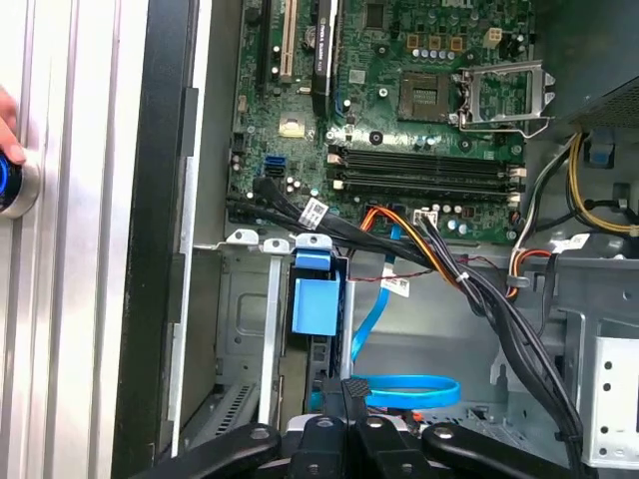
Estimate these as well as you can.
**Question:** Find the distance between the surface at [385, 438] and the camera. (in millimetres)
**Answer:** approx. 106 mm

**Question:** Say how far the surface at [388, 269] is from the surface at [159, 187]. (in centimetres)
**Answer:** approx. 17.0 cm

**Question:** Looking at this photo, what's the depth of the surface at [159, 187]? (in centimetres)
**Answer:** approx. 17.4 cm

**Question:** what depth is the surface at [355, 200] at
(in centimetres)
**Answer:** approx. 32.0 cm

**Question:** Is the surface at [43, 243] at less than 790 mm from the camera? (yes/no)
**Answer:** yes

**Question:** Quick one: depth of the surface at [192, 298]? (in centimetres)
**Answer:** approx. 26.3 cm

